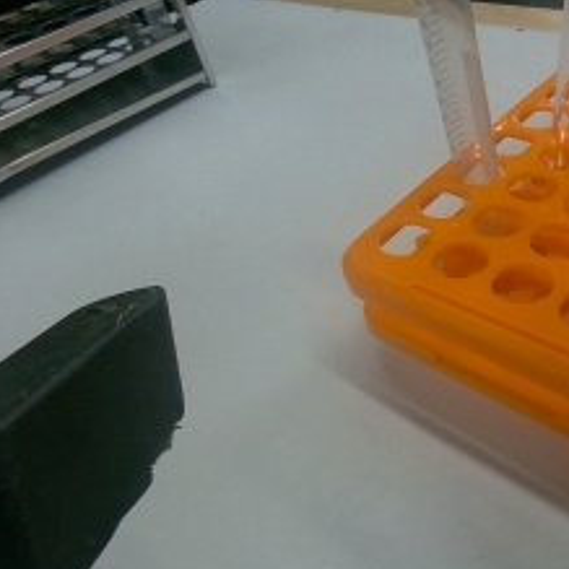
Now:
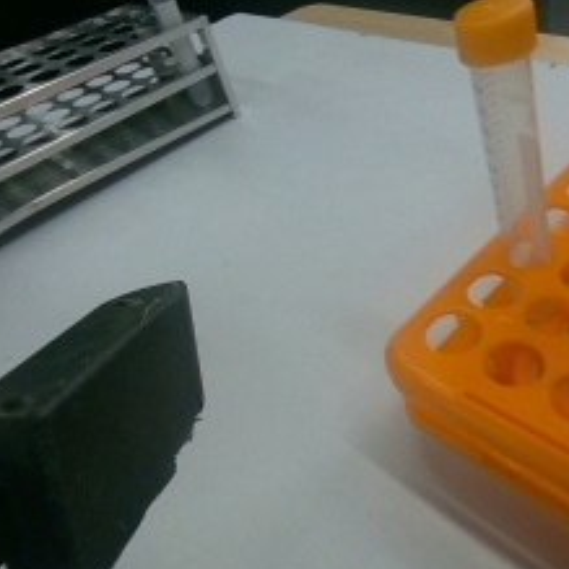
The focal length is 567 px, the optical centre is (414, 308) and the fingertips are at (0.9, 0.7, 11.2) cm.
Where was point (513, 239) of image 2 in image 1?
[464, 159]
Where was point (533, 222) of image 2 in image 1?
[482, 143]
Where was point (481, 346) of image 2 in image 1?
[431, 248]
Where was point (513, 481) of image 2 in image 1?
[461, 374]
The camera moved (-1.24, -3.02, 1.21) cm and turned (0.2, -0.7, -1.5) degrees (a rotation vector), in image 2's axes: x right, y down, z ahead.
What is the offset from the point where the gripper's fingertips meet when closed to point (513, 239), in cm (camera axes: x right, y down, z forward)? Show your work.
Match in image 1: (464, 159)
Lens distortion: small
With the camera's turn undone = (464, 159) rotated by (-0.2, 0.7, 1.5) degrees = (475, 162)
Parallax in y = 162 - 239 = -77 px
Pixels from centre = 162 - 308 = -146 px
Depth = (focal length · move down - pixels from centre · move ahead) / parallax = (567 · (-3.02) - (-146) · 1.21) / (-77) = (-1712.34 - (-176.66)) / (-77) = -1535.68 / (-77) = 19.9 cm
Right of the camera = (x - centre x) · depth / focal length = (513 - 414) · 19.9 / 567 = 3.5 cm
Down from the camera = (y - centre y) · depth / focal length = (239 - 308) · 19.9 / 567 = -2.4 cm
Offset = (right, down, depth) - fingertips = (3.5, -2.4, 19.9) - (0.9, 0.7, 11.2) = (2.6, -3.1, 8.7) cm
Between the fingers? no
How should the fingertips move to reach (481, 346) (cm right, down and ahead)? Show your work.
Match in image 1: (431, 248)
Lens distortion: small
With the camera's turn undone = (431, 248) rotated by (-0.2, 0.7, 1.5) degrees = (439, 251)
Parallax in y = 251 - 346 = -95 px
Pixels from centre = 251 - 308 = -57 px
Depth = (focal length · move down - pixels from centre · move ahead) / parallax = (567 · (-3.02) - (-57) · 1.21) / (-95) = (-1712.34 - (-68.97)) / (-95) = -1643.37 / (-95) = 17.3 cm
Right of the camera = (x - centre x) · depth / focal length = (481 - 414) · 17.3 / 567 = 2.0 cm
Down from the camera = (y - centre y) · depth / focal length = (346 - 308) · 17.3 / 567 = 1.2 cm
Offset = (right, down, depth) - fingertips = (2.0, 1.2, 17.3) - (0.9, 0.7, 11.2) = (1.1, 0.5, 6.1) cm
Between the fingers? no
